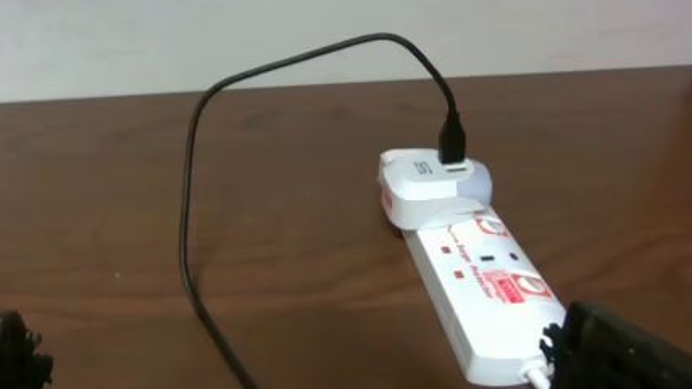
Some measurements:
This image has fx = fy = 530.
- how far from the socket at (481, 288) are the gripper tips right now
- 22.9 centimeters
